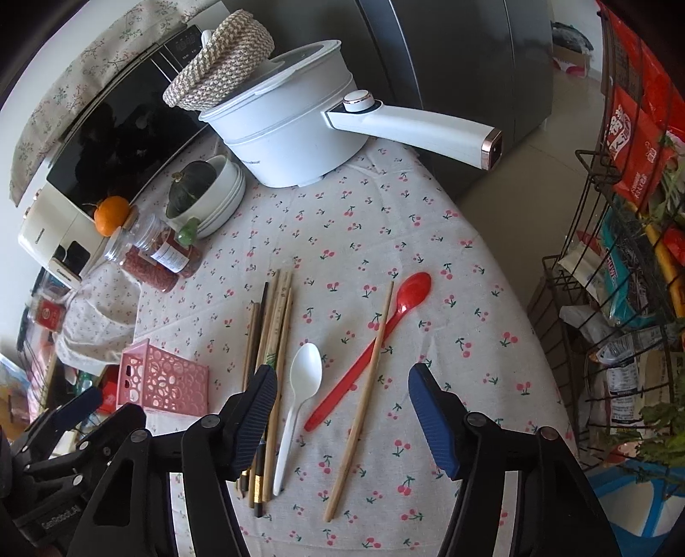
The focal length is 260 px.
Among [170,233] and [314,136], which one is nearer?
[314,136]

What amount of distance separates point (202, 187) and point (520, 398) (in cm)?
50.2

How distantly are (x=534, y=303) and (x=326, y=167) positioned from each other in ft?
1.331

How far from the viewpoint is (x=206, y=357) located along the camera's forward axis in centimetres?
31.1

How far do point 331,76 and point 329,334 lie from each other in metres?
0.317

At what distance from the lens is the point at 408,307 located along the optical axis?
0.242m

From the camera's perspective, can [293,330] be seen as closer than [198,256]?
Yes

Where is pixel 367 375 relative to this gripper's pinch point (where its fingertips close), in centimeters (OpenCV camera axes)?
(1.9, 2.9, 9.5)

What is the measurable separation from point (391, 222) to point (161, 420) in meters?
0.427

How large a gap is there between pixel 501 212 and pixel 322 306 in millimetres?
573

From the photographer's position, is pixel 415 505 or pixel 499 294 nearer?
pixel 415 505

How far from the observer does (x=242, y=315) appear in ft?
1.038

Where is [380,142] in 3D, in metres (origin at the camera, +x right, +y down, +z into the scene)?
(0.058, -0.252, 0.362)

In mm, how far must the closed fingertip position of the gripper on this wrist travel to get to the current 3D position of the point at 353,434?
109

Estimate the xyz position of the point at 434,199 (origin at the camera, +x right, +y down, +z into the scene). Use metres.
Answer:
(0.107, -0.121, 0.284)

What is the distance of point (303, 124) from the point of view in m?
0.273

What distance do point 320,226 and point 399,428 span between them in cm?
25.2

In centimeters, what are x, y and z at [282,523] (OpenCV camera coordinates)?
(-6.2, 22.2, 18.8)

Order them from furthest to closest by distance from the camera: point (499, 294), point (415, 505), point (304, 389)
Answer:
point (304, 389) > point (499, 294) > point (415, 505)

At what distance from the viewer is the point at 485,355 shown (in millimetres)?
196

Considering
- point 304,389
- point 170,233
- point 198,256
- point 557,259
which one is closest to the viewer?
point 304,389

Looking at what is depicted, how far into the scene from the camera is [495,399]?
0.582 feet

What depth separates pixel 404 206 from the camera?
0.968 ft

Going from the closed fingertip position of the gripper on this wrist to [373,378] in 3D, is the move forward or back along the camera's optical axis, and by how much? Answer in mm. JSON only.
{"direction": "forward", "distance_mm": 95}

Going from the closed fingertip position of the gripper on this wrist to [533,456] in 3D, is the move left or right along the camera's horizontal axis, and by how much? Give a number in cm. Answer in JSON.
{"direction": "right", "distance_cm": 6.0}

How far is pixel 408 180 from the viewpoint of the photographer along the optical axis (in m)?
0.309

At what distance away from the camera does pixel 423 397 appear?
0.098m
